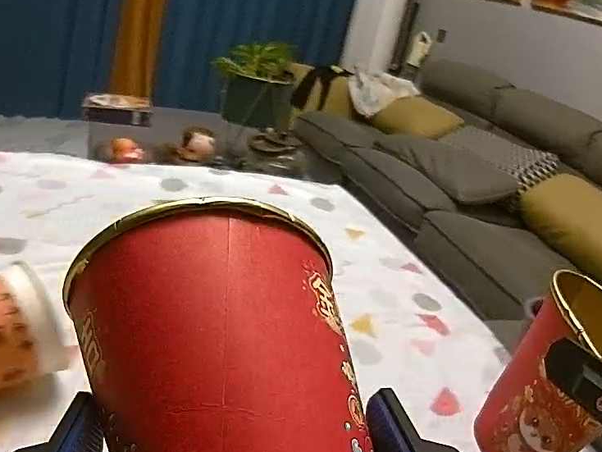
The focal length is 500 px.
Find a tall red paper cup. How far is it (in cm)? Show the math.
Location: (202, 308)
Opposite edges: (106, 434), (349, 361)
Apparent size = √((349 - 106)² + (434 - 361)²) = 254 px
True size ≈ 5.4 cm
Distance from the camera = focal length × true size / apparent size = 500 × 5.4 / 254 = 10.6 cm
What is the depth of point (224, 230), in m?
0.105
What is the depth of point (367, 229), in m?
0.608
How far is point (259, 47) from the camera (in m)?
1.402
